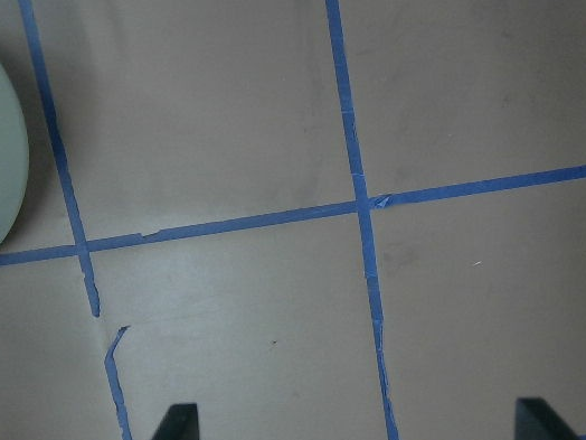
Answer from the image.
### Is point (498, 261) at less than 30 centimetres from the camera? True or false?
false

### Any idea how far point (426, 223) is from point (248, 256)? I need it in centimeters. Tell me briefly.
About 15.2 centimetres, straight-line.

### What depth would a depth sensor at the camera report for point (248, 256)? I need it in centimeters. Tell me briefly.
Looks like 44.5 centimetres.

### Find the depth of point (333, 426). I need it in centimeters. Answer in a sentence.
It's 46.8 centimetres away.

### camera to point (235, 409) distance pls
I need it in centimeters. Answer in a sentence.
It's 47.3 centimetres away.

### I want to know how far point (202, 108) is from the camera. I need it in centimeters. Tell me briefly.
Approximately 42.5 centimetres.

